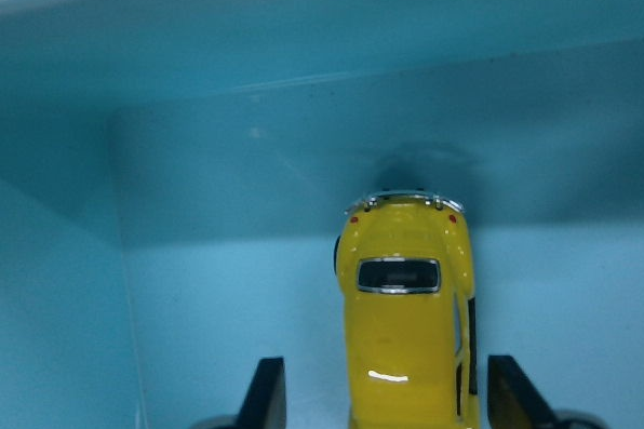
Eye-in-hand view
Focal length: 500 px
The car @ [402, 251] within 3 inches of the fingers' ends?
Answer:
Yes.
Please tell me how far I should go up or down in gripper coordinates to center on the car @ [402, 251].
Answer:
1.5 inches up.
